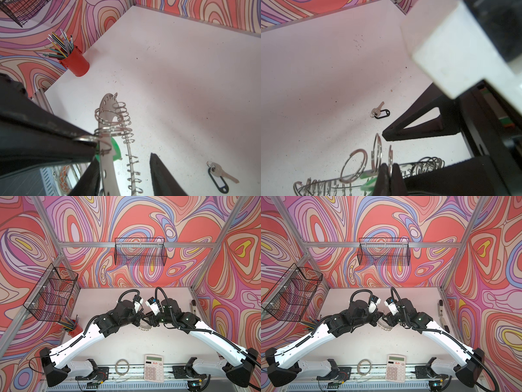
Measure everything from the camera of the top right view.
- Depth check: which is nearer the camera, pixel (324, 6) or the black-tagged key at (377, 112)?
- I'd say the black-tagged key at (377, 112).
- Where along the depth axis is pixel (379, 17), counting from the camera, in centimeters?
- Its depth is about 62 cm.
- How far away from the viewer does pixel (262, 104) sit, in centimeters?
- It's 36 cm away.
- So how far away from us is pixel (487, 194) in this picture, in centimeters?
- Around 7 cm.
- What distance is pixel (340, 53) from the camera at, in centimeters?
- Depth: 49 cm.
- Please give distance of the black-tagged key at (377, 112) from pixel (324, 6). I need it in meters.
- About 0.46 m, straight-line.
